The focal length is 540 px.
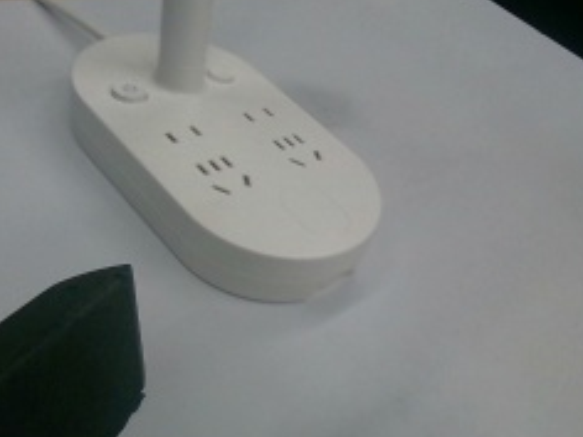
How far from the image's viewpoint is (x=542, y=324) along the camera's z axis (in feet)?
0.855

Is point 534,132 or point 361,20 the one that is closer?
point 534,132

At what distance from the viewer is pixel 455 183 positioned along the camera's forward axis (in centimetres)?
33.3

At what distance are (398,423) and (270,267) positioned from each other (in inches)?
3.14

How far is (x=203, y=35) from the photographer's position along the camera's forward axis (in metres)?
0.259

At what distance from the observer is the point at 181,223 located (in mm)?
224

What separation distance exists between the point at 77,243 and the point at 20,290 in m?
0.030

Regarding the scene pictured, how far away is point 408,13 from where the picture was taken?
51.5 cm

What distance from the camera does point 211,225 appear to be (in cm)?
21.6

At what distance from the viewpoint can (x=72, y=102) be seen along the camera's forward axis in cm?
26.5

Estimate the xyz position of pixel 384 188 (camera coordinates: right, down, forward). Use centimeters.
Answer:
(5.5, -1.7, 31.2)

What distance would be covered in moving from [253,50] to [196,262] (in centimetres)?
21.3

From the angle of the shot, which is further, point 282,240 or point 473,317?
point 473,317

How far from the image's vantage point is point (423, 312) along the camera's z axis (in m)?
0.249

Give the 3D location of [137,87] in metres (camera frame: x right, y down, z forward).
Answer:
(-0.072, -0.061, 0.267)

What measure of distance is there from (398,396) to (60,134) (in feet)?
0.674

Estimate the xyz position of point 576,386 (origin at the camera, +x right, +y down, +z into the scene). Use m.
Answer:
(0.135, 0.080, 0.236)

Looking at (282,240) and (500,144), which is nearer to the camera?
(282,240)

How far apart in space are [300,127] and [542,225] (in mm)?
167

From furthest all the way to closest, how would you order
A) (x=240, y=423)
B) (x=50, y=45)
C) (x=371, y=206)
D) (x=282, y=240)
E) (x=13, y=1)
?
(x=13, y=1) → (x=50, y=45) → (x=371, y=206) → (x=282, y=240) → (x=240, y=423)

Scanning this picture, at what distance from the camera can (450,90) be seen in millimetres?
425

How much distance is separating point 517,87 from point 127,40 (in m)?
0.330

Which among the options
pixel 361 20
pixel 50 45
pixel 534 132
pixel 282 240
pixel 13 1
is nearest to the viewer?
pixel 282 240
